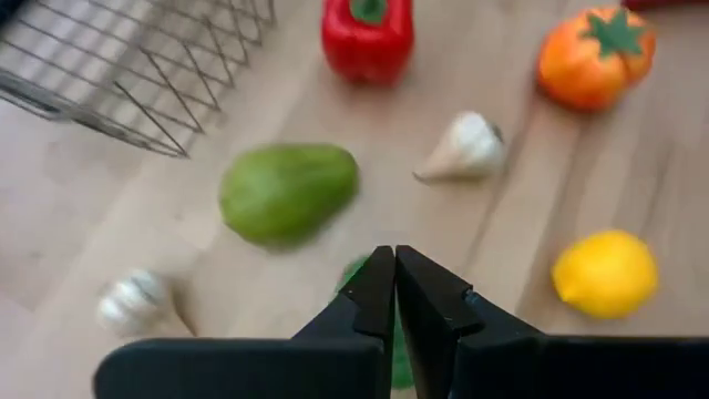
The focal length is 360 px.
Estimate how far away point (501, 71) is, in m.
0.33
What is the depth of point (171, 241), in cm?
28.7
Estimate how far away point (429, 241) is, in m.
0.28
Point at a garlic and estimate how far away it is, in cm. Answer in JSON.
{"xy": [466, 155], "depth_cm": 26.6}
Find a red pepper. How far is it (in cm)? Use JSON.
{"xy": [368, 26], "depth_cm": 25.9}
